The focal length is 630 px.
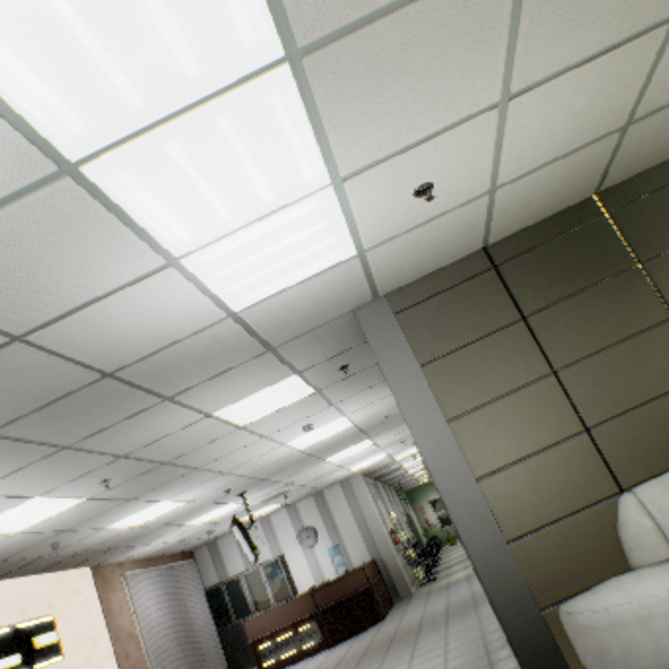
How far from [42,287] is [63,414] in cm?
192

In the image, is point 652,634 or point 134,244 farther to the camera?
point 652,634

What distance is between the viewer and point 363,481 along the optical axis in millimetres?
16815

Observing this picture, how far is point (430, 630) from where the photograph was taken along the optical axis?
9.61m

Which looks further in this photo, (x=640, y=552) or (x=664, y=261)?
(x=664, y=261)

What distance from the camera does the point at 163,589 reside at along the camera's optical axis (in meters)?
14.2

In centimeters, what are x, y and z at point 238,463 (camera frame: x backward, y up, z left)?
(-914, -190, 140)

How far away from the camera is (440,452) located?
4885 mm

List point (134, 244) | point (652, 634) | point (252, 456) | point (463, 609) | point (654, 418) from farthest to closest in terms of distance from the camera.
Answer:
point (463, 609) → point (252, 456) → point (654, 418) → point (652, 634) → point (134, 244)

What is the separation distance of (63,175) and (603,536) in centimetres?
422

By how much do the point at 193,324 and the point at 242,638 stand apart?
1380 centimetres

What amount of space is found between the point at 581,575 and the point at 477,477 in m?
0.98

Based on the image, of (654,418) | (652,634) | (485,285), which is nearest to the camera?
(652,634)

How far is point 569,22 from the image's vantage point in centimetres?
303

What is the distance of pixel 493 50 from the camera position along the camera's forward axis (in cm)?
297

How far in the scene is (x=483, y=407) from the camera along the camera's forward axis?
4949mm

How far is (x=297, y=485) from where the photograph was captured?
1374 cm

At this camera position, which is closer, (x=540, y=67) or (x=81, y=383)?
(x=540, y=67)

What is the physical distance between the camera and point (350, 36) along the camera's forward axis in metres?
2.52

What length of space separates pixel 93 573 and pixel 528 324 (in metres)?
10.5

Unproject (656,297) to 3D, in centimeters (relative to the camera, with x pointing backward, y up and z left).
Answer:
(-494, 29, -253)

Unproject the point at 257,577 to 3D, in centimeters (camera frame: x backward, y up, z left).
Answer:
(-1600, -624, 196)

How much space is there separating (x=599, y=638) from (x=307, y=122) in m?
3.59
